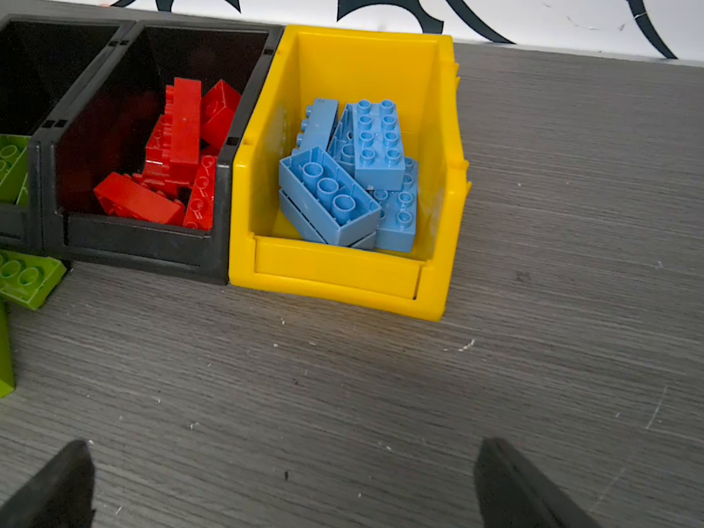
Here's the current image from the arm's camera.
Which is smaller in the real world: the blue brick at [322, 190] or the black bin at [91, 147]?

The blue brick.

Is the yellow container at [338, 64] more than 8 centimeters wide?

Yes.

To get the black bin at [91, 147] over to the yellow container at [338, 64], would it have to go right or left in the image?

Right.

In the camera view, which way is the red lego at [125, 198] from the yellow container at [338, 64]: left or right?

Left.

